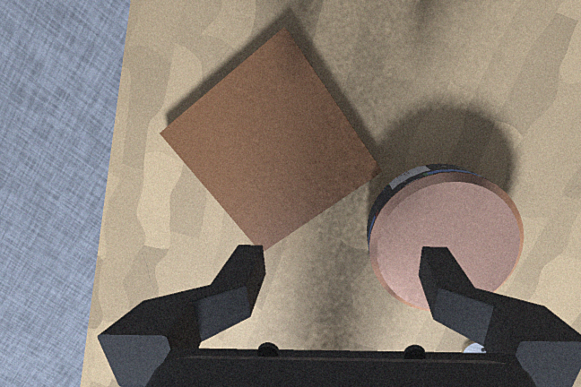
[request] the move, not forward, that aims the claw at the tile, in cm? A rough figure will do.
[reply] 4 centimetres left, 3 centimetres up.
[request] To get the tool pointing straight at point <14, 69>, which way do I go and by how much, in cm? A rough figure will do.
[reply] 19 centimetres left, 7 centimetres up.
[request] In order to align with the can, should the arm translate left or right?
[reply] Right.
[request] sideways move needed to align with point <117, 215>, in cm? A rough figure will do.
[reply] 15 centimetres left.
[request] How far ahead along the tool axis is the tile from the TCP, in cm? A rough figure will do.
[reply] 8 centimetres.
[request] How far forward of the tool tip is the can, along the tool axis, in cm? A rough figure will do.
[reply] 5 centimetres.
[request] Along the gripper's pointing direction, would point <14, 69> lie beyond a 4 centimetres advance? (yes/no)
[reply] Yes.
